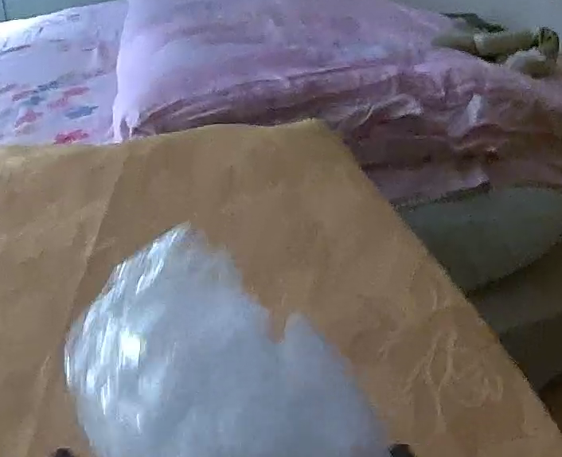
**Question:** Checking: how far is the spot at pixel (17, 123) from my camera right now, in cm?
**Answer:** 71.3 centimeters

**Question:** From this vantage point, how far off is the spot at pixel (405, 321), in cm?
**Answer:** 18.4 centimeters

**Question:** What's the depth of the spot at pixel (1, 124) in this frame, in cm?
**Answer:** 71.8 centimeters

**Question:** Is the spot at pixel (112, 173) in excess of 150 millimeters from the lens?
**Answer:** yes

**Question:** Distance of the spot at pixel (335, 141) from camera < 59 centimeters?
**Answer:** yes

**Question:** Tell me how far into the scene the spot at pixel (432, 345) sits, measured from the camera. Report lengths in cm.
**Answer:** 17.4 centimeters

